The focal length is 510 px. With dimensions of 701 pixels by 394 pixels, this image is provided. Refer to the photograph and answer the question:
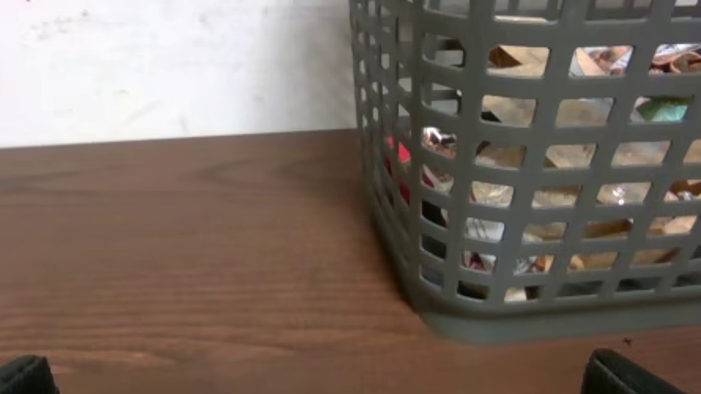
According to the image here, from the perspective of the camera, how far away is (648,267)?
0.302 m

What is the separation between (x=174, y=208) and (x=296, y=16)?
9.98 inches

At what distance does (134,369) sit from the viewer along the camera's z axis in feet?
0.994

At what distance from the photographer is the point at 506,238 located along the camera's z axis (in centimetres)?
26.9

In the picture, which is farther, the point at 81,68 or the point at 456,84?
the point at 81,68

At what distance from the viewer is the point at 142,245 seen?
414mm

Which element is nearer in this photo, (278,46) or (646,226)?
(646,226)

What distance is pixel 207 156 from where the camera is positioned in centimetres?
56.1

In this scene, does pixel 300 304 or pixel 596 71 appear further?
pixel 300 304

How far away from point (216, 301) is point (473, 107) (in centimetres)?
22.9

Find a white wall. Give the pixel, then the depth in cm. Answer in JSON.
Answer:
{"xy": [59, 30], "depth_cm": 51.9}

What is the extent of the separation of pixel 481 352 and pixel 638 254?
10.7cm

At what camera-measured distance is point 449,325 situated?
12.98 inches

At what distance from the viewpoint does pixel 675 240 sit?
290 millimetres

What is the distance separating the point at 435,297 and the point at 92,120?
0.464m

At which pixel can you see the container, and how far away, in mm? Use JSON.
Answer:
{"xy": [577, 284], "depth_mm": 316}

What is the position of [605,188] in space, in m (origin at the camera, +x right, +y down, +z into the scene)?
(0.128, -0.004, 0.274)

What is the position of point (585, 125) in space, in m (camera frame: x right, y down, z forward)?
(0.101, -0.031, 0.234)

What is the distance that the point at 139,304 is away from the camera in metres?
0.352
